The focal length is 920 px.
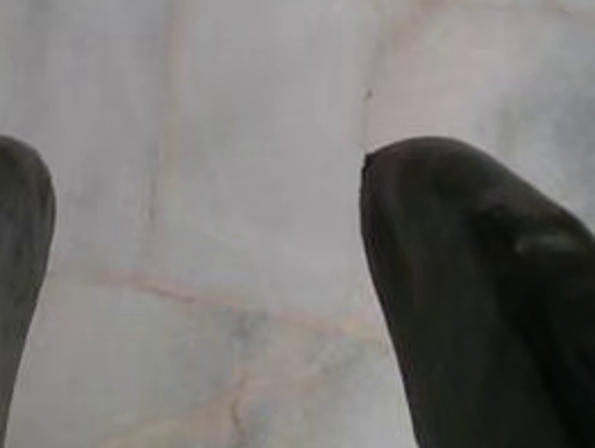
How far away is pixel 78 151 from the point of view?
673 mm

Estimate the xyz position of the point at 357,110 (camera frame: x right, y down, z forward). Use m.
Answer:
(0.044, -0.086, 0.686)

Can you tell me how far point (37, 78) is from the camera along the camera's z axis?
0.675 metres

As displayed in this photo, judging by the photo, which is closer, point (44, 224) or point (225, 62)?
point (44, 224)

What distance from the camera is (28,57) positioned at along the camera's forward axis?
675mm

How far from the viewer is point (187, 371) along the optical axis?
26.31 inches

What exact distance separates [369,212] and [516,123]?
61.2cm

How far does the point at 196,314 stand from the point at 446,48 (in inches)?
10.62

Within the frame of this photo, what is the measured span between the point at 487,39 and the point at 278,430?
322 millimetres

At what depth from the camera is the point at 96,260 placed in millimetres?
668

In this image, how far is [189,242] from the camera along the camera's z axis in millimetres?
672

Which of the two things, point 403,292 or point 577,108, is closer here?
point 403,292

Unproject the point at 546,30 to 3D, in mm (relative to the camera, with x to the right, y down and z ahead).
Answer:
(184, -146, 704)

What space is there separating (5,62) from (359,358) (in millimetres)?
337

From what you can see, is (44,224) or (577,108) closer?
(44,224)

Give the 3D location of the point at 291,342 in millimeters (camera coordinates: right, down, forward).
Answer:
(-6, 81, 669)

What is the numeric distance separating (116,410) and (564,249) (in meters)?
0.621

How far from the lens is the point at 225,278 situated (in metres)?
0.673

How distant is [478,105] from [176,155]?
0.738ft

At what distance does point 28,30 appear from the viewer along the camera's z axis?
67.6 cm

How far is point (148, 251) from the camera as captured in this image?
2.201 ft
